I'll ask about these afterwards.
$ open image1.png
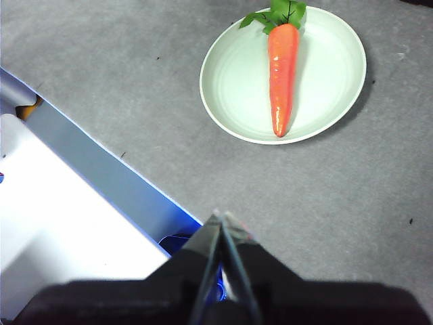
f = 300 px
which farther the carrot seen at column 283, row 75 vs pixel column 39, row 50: Pixel column 39, row 50
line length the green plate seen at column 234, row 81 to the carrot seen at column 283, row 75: 7.8 centimetres
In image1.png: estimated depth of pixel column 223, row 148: 38.2 centimetres
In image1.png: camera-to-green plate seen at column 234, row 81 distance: 41.3 centimetres
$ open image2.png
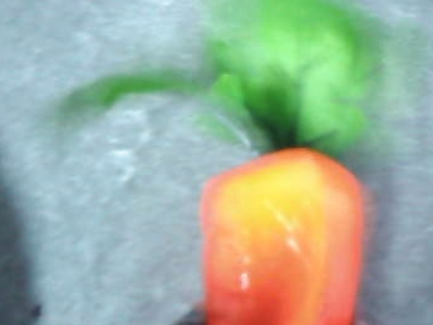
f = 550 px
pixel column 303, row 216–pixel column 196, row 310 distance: 4.4 centimetres
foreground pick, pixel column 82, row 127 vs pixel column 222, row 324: Pixel column 222, row 324
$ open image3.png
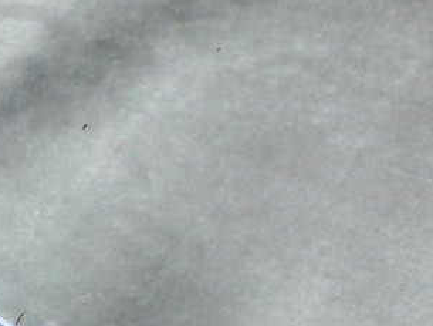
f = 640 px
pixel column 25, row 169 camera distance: 52.3 centimetres
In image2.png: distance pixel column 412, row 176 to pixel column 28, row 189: 11.0 centimetres
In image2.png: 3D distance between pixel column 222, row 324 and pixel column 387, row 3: 10.9 centimetres
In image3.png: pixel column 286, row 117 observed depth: 45.2 centimetres
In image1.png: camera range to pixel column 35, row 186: 43.1 centimetres
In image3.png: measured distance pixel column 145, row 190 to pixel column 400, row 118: 18.6 centimetres
